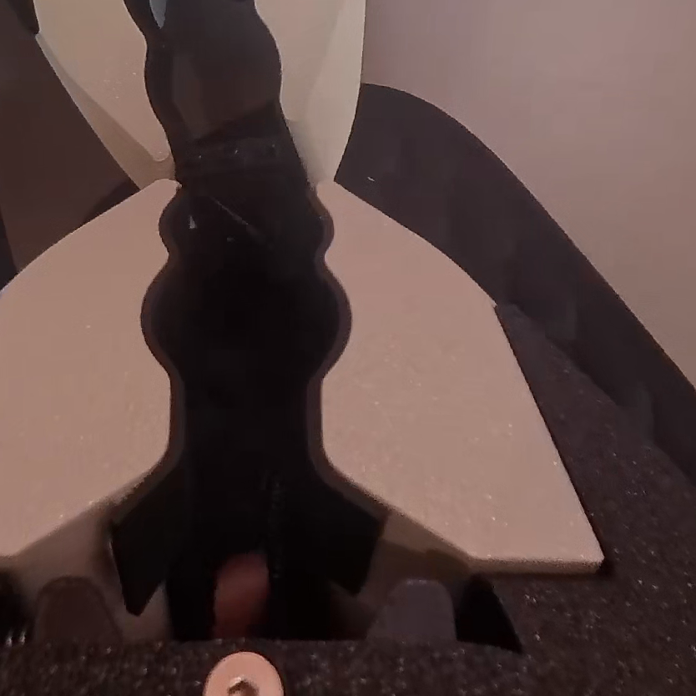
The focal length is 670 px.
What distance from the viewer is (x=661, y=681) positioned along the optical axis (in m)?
0.065

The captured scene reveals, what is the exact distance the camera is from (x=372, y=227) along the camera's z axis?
11.2 cm

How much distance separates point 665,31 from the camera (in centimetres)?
19.3

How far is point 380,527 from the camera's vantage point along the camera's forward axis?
73mm

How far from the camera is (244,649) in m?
0.057

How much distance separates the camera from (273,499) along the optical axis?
148 mm

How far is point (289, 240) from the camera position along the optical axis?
0.499 feet

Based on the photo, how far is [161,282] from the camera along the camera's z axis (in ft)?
0.314
